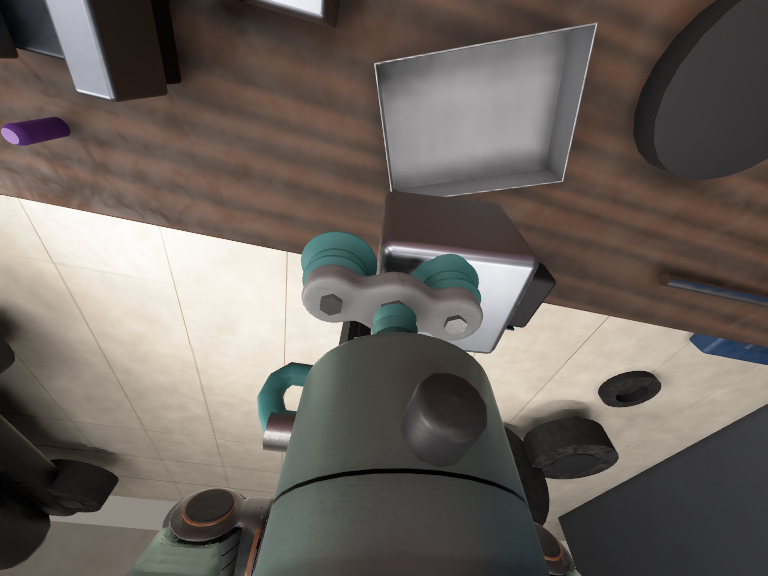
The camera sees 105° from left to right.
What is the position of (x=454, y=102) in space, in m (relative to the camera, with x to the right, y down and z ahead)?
(0.081, -0.213, 0.338)

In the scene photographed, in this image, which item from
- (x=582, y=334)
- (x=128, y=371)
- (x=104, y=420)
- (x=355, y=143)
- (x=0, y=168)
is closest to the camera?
(x=355, y=143)

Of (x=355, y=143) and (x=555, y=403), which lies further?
(x=555, y=403)

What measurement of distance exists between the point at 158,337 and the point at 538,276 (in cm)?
222.1

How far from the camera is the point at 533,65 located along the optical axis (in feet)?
1.036

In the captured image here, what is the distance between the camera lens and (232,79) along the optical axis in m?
0.331

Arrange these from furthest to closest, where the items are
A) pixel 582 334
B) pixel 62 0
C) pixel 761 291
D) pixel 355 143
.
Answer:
pixel 582 334 → pixel 761 291 → pixel 355 143 → pixel 62 0

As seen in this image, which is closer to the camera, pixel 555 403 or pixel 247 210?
pixel 247 210

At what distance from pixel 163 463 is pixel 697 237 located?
421.0 centimetres

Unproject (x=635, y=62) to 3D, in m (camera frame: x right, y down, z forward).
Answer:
(0.268, -0.240, 0.314)

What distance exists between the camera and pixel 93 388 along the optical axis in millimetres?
2235

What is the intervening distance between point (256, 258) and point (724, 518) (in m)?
3.831

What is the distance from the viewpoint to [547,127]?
35.1 cm

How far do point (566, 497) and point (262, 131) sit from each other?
4.482m

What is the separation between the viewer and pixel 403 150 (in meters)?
0.370

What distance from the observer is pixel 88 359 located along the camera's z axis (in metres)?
2.023

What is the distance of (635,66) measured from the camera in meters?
0.316

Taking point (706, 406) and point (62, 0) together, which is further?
point (706, 406)

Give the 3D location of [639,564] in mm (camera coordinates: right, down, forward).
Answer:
(2377, 2573, 2743)

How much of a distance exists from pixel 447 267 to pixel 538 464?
2.567 m

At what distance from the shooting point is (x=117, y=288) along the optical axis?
1634 millimetres

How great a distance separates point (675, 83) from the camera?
294 mm

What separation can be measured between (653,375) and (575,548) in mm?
2874
